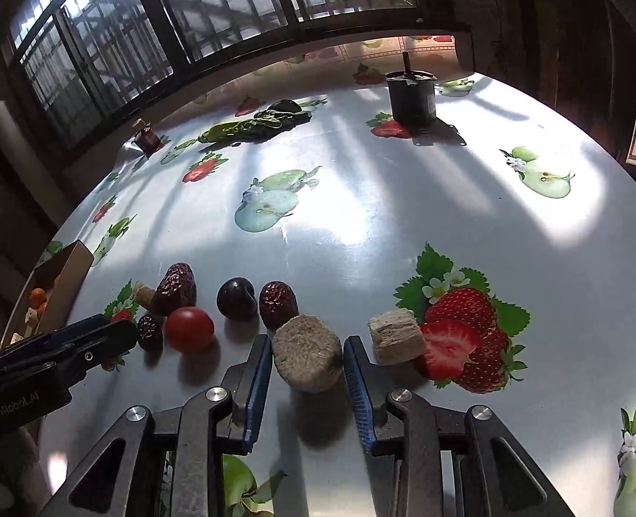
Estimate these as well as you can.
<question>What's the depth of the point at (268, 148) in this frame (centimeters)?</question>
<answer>Approx. 32.4 centimeters</answer>
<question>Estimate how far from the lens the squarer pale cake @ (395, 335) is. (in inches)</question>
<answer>Approx. 4.3 inches</answer>
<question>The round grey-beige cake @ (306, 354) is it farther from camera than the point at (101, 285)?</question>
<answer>No</answer>
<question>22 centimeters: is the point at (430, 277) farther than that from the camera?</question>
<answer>No</answer>
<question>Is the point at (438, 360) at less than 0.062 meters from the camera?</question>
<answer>No</answer>
